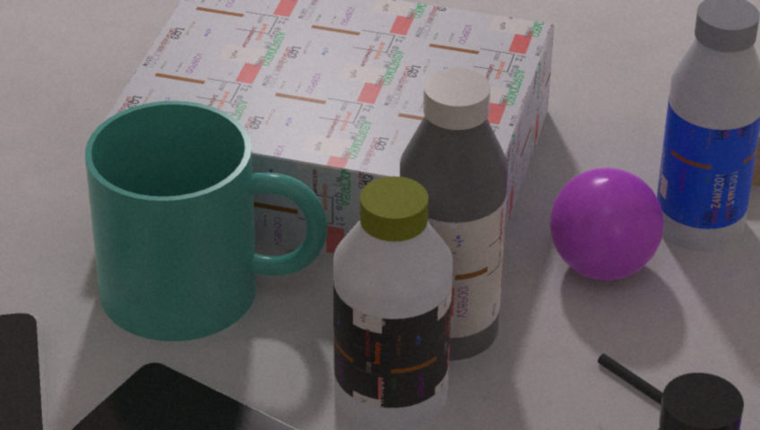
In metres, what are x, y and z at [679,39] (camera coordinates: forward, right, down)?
(1.199, 0.177, -0.104)

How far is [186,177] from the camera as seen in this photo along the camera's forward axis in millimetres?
1022

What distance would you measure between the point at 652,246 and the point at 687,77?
8.5cm

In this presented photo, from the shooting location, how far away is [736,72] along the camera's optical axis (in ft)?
3.232

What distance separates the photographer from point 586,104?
1.147 meters

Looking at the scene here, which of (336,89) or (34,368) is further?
(336,89)

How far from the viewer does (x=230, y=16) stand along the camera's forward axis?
1.107m

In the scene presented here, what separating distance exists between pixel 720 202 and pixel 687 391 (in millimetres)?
288

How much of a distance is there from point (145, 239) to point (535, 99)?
0.245 meters

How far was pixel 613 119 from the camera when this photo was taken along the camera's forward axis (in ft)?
3.727

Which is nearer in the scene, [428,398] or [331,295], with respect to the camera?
[428,398]

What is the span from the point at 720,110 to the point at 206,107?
25.1cm

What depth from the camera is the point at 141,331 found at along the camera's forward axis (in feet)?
3.247

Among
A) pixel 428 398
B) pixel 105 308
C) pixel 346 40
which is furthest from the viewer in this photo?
pixel 346 40

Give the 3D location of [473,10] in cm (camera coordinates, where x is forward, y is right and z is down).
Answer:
(122.2, 5.6, -12.3)

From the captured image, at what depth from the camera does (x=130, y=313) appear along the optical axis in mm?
986

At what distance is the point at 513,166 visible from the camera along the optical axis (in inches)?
41.03

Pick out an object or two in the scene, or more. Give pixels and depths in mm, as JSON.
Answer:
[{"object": "bottle", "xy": [463, 199], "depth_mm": 919}]
